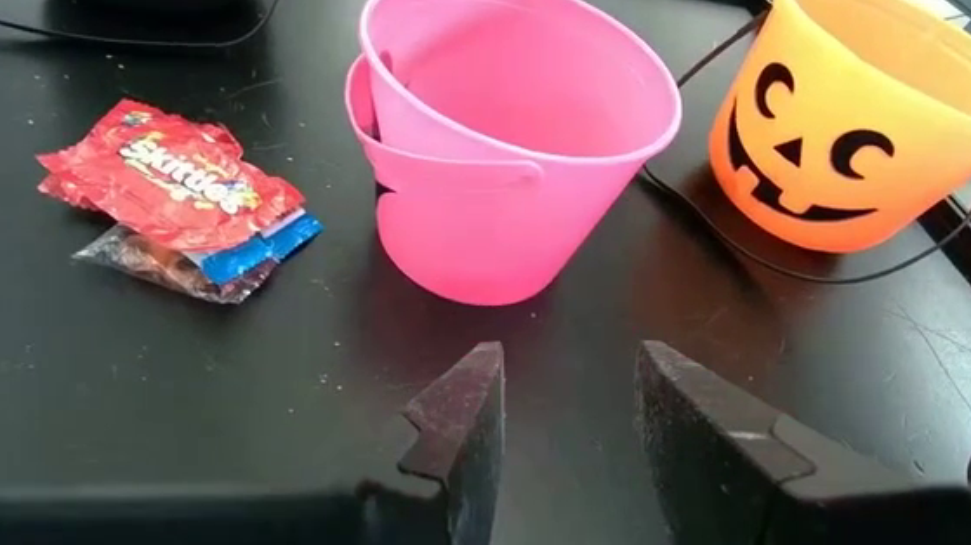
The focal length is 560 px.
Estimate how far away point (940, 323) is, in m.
0.401
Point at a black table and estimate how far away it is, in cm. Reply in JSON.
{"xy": [174, 417], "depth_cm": 22.2}
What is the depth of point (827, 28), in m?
0.410
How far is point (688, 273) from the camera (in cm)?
36.1
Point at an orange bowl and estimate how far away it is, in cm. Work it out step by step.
Position in the image: (860, 113)
Edge pixels: (738, 71), (970, 178)
Size in pixels = √((970 − 738)² + (178 − 71)²) = 255 px
True size ≈ 15.2 cm
Depth = focal length × true size ÷ size in pixels = 560 × 15.2 ÷ 255 = 33.4 cm
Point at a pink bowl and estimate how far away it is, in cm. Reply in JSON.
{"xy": [518, 131], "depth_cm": 33.9}
